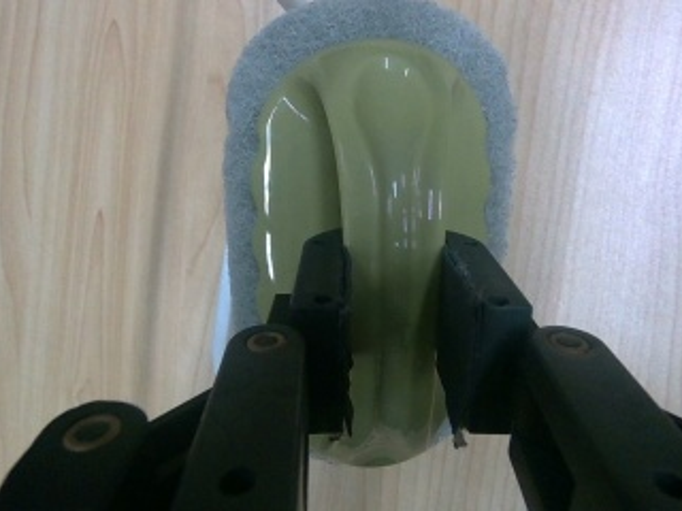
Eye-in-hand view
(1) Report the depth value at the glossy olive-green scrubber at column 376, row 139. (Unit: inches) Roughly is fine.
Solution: 4
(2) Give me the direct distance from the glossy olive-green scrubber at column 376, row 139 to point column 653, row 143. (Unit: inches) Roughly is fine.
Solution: 5
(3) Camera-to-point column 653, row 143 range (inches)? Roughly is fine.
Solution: 7
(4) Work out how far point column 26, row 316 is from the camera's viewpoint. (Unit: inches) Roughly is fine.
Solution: 10
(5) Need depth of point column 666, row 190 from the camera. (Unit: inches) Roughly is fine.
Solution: 7
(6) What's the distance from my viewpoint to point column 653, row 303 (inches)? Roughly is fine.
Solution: 7
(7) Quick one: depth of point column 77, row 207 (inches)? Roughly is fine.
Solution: 10
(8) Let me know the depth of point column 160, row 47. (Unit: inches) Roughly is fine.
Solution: 9
